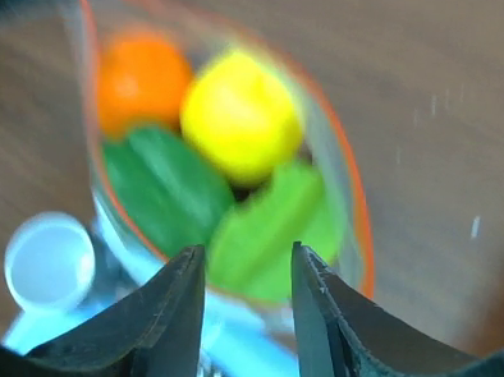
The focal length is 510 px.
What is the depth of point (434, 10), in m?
0.46
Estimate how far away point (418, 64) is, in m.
0.45
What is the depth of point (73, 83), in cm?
50.2
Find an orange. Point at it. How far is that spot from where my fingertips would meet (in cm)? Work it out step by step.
Where the fingertips would meet: at (245, 253), depth ~ 14.9 cm
Orange: at (145, 70), depth ~ 31.4 cm
Ahead = object depth - fingertip depth = 31.4 - 14.9 = 16.5 cm
Right of the fingertips ~ -6.5 cm
Down from the fingertips ~ -9.4 cm
Straight-line distance = sqrt(ahead**2 + right**2 + down**2) = sqrt(16.5**2 + (-6.5)**2 + (-9.4)**2) = 20.1 cm
